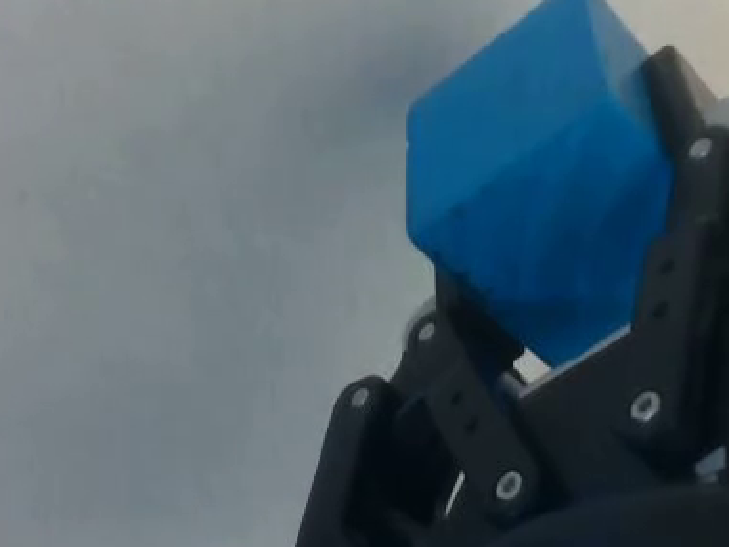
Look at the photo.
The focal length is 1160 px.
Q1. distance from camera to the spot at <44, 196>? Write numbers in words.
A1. Three hundred eighty-seven millimetres.

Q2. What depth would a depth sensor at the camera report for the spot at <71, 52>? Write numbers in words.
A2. Three hundred fifty-three millimetres.

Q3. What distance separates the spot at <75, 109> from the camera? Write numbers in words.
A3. Three hundred sixty-five millimetres.

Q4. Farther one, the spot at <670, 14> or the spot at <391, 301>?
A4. The spot at <391, 301>.

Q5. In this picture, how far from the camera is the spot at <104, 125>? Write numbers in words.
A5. Three hundred sixty-eight millimetres.

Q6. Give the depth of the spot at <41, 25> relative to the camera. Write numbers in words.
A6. Three hundred forty-nine millimetres.

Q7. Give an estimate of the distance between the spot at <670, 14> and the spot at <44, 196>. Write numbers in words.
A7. Two hundred three millimetres.

